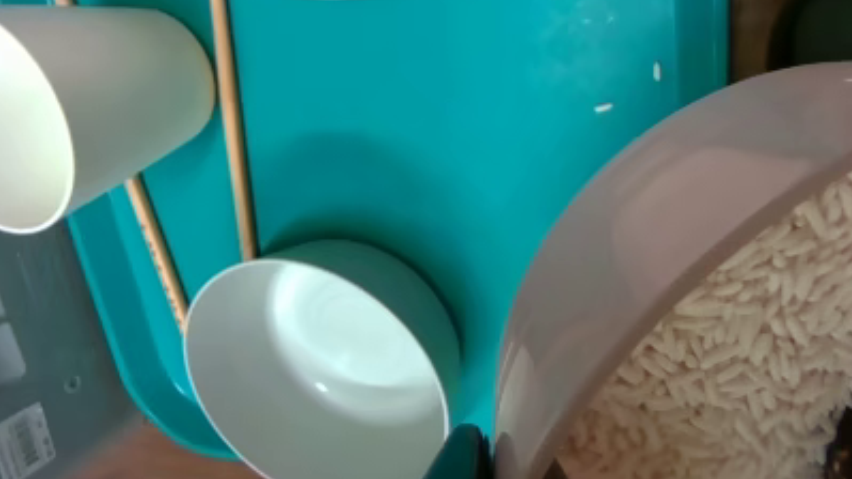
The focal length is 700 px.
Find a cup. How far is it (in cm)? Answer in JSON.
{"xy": [52, 95], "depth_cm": 21.1}
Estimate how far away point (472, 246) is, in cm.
28.2
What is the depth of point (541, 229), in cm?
27.0
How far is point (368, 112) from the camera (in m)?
0.27
